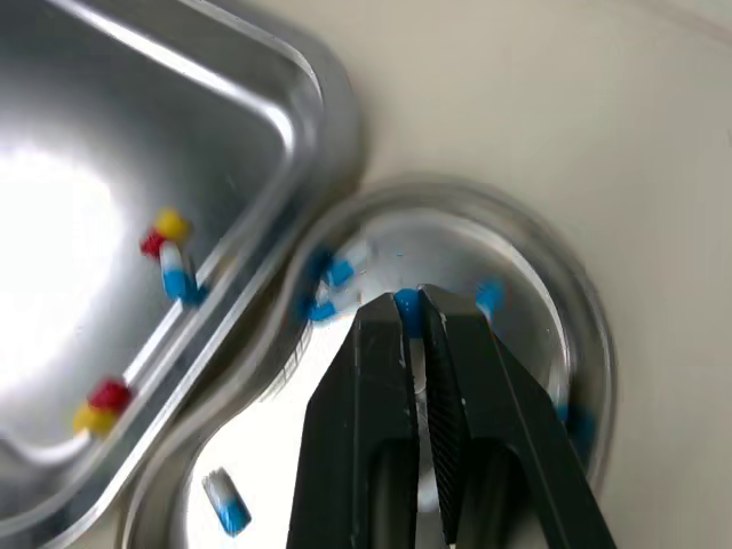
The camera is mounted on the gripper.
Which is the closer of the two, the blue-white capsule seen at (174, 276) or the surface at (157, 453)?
The surface at (157, 453).

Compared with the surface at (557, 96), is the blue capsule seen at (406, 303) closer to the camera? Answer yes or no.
Yes.

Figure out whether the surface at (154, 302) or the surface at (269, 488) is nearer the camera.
The surface at (269, 488).

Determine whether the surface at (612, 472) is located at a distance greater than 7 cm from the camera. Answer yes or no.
Yes.

